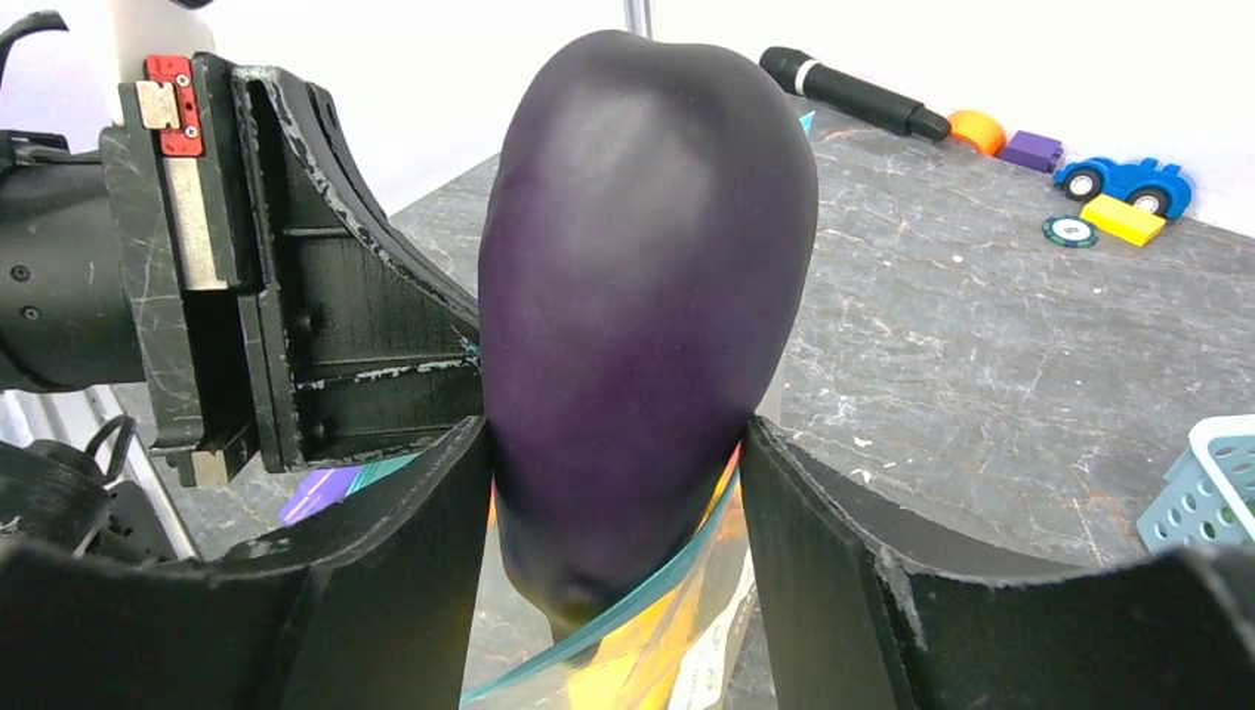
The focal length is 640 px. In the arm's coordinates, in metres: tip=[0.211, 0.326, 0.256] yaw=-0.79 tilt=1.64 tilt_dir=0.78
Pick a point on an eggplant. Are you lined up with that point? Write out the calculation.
Eggplant: at (647, 244)
Going straight down, the gripper lands at: (617, 428)
Gap right in the image ~ 0.012 m
Gap up in the image ~ -0.006 m (measured in the arm's xy plane; from this camera angle, the point appears above the landing spot)
Image right, in the arm's axes = (cos(yaw), sin(yaw)) = (cos(-0.79), sin(-0.79)) = (0.704, -0.710)
Image up, in the arm's axes = (-sin(yaw), cos(yaw)) = (0.710, 0.704)
Move = gap right * image right + gap up * image up = 0.012 * (0.704, -0.710) + (-0.006) * (0.710, 0.704) = (0.004, -0.013) m
New position = tip + move = (0.211, 0.326) + (0.004, -0.013) = (0.215, 0.313) m
Length of the move = sqrt(0.004**2 + (-0.013)**2) = 0.014 m
Lined up (within 0.02 m)? 0.014 < 0.02, so yes
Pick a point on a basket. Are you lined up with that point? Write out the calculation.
Basket: at (1200, 509)
Going straight down, the gripper lands at: (617, 428)
Gap right in the image ~ 0.254 m
Gap up in the image ~ 0.063 m (measured in the arm's xy plane; from this camera angle, the point appears below the landing spot)
Image right, in the arm's axes = (cos(yaw), sin(yaw)) = (cos(-0.79), sin(-0.79)) = (0.704, -0.710)
Image up, in the arm's axes = (-sin(yaw), cos(yaw)) = (0.710, 0.704)
Move = gap right * image right + gap up * image up = 0.254 * (0.704, -0.710) + 0.063 * (0.710, 0.704) = (0.224, -0.136) m
New position = tip + move = (0.211, 0.326) + (0.224, -0.136) = (0.435, 0.190) m
Length of the move = sqrt(0.224**2 + (-0.136)**2) = 0.262 m
Lined up (within 0.02 m)? 0.262 >= 0.02, so no
